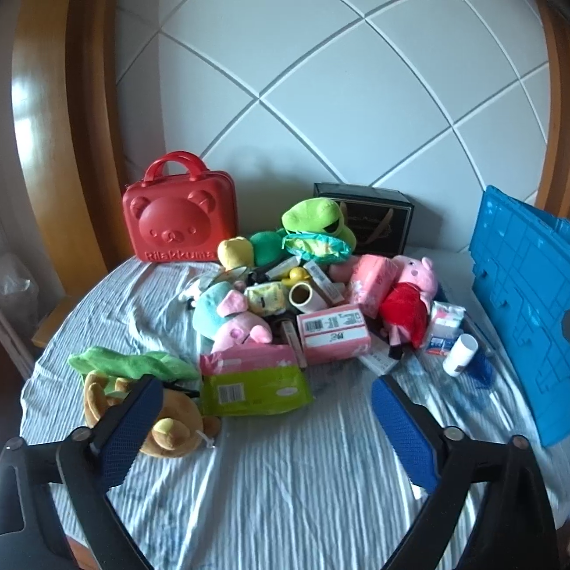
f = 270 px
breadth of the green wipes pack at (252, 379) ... 109 mm
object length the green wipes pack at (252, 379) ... 154 mm
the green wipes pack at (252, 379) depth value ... 386 mm
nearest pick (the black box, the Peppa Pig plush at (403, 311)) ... the Peppa Pig plush
